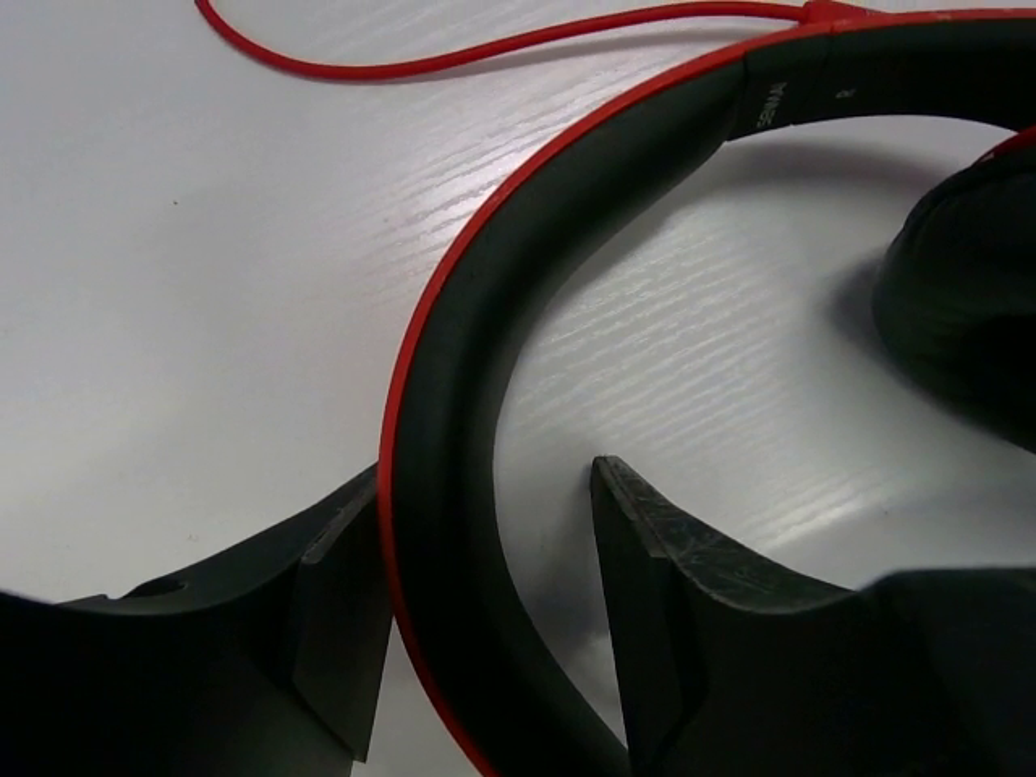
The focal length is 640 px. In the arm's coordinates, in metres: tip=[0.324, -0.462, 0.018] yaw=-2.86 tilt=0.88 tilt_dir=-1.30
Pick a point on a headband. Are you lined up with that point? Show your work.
Headband: at (486, 486)
Where the gripper would land if lowered vertically: (497, 466)
Gap right in the image ≈ -0.002 m
Gap up in the image ≈ -0.003 m
Image right, in the arm's axes = (cos(yaw), sin(yaw)) = (cos(-2.86), sin(-2.86)) = (-0.961, -0.278)
Image up, in the arm's axes = (-sin(yaw), cos(yaw)) = (0.278, -0.961)
Move = gap right · image right + gap up · image up = -0.002 · (-0.961, -0.278) + (-0.003) · (0.278, -0.961) = (0.001, 0.003) m
Target = tip + move = (0.324, -0.462) + (0.001, 0.003) = (0.325, -0.459) m
Distance to move = √(0.001² + 0.003²) = 0.003 m
Lined up (within 0.02 m)? 0.003 < 0.02, so yes
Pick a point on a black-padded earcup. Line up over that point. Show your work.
Black-padded earcup: at (972, 308)
Where the gripper would land if lowered vertically: (497, 466)
Gap right in the image ≈ 0.082 m
Gap up in the image ≈ 0.030 m
Image right, in the arm's axes = (cos(yaw), sin(yaw)) = (cos(-2.86), sin(-2.86)) = (-0.961, -0.278)
Image up, in the arm's axes = (-sin(yaw), cos(yaw)) = (0.278, -0.961)
Move = gap right · image right + gap up · image up = 0.082 · (-0.961, -0.278) + 0.030 · (0.278, -0.961) = (-0.070, -0.052) m
Target = tip + move = (0.324, -0.462) + (-0.070, -0.052) = (0.254, -0.514) m
Distance to move = √((-0.070)² + (-0.052)²) = 0.087 m
Already lined up (within 0.02 m)? 0.087 ≥ 0.02, so no
